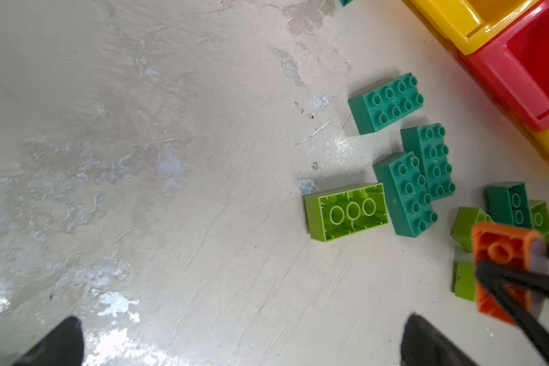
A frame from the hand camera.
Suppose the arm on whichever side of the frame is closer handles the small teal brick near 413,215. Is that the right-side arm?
Yes
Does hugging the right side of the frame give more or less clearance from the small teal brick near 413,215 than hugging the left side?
Less
